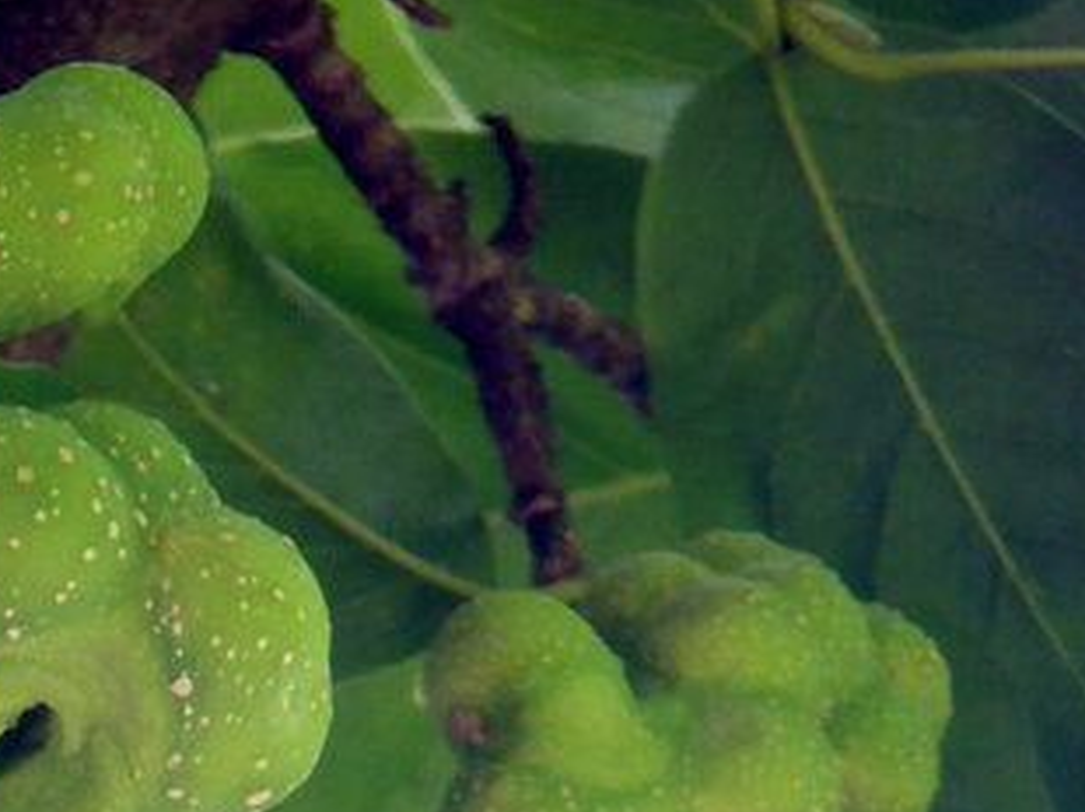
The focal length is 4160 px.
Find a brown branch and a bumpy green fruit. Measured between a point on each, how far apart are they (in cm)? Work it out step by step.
Brown branch: pixel (446, 271), depth ≈ 39.5 cm
Bumpy green fruit: pixel (719, 764), depth ≈ 36.9 cm
Offset across the image ≈ 5.1 cm
Depth offset = 39.5 - 36.9 = 2.6 cm
Total distance = sqrt(offset across the image^2 + depth offset^2) = sqrt(5.1^2 + 2.6^2) = 5.7 cm
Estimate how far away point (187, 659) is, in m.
0.325
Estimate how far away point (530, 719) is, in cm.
36.5
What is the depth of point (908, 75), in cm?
40.5
